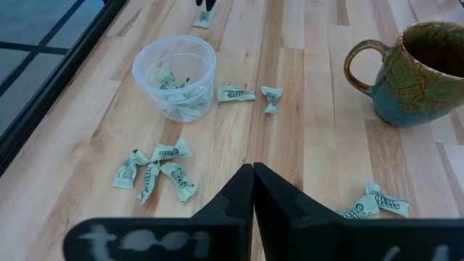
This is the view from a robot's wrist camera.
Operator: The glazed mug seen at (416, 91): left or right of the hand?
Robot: Right
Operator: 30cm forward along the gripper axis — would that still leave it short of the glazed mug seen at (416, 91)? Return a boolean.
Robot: False
